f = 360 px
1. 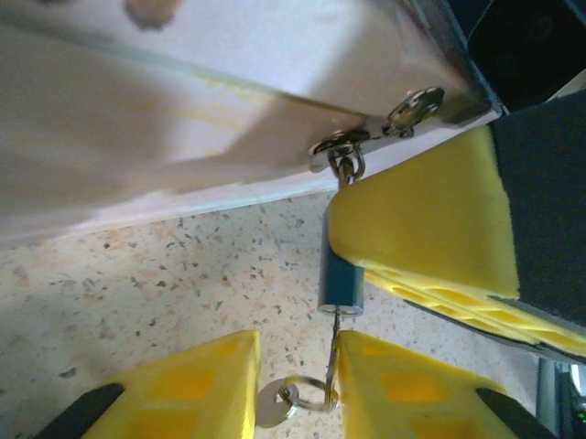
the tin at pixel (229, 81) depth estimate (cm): 4.3
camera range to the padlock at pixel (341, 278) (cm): 8.2
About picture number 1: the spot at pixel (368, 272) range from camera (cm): 8.6
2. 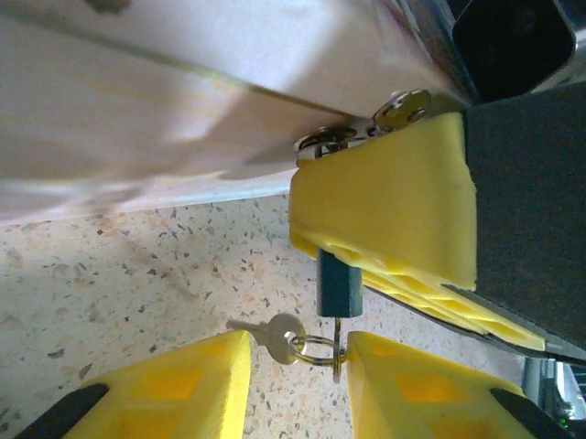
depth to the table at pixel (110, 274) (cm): 9.6
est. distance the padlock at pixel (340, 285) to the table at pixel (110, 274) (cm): 6.2
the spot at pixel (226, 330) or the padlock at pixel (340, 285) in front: padlock at pixel (340, 285)
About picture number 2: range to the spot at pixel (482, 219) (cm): 6.1
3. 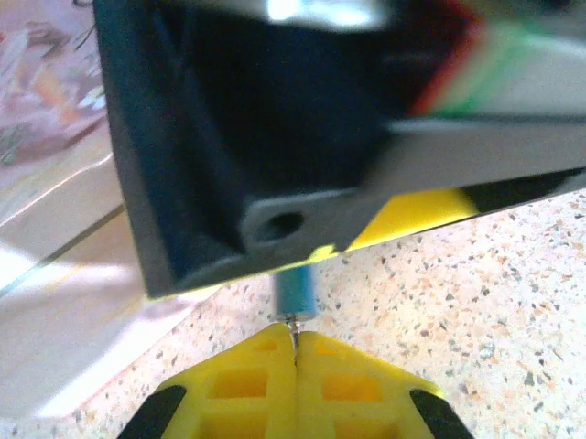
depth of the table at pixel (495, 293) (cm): 12.7
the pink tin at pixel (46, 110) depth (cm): 10.7
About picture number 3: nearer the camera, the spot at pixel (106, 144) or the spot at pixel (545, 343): spot at pixel (106, 144)
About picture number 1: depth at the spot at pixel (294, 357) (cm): 13.0
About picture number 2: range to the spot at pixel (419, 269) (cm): 6.6
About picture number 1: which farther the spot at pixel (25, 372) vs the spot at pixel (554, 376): spot at pixel (554, 376)
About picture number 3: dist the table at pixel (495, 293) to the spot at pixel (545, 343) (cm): 2.1
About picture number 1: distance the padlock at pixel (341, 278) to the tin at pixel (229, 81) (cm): 5.3
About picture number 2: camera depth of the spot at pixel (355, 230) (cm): 7.6
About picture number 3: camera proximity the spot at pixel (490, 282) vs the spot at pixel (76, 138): spot at pixel (76, 138)
